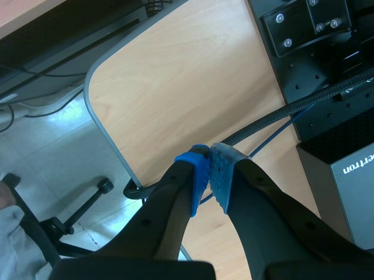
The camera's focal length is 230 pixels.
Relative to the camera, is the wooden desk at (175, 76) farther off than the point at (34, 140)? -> Nope.
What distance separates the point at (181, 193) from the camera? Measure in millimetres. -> 86 millimetres.
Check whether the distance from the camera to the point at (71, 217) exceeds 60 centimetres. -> Yep.
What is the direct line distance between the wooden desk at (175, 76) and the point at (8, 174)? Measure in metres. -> 1.19 metres.
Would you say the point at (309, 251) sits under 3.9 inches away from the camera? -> Yep.
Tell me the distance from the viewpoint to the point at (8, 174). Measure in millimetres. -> 1096 millimetres.
